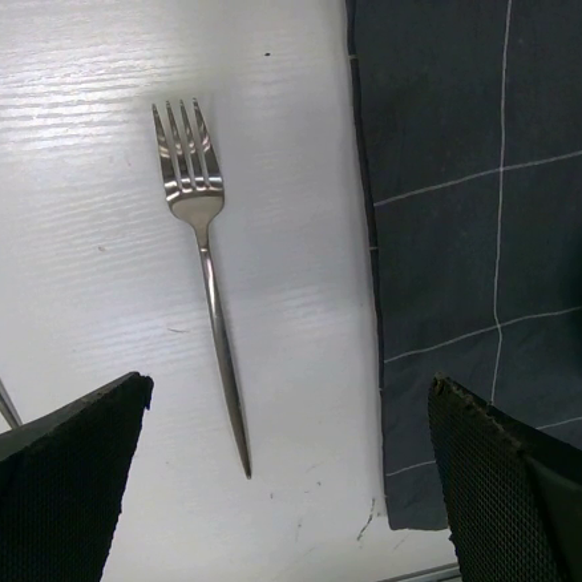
Q1. Which way should I jog the tool to line it up with the fork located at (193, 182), left or right?
A: left
B: right
A1. A

Q2. What is the distance between the camera and the fork?
A: 0.09 m
B: 0.24 m
C: 0.06 m
D: 0.15 m
A2. B

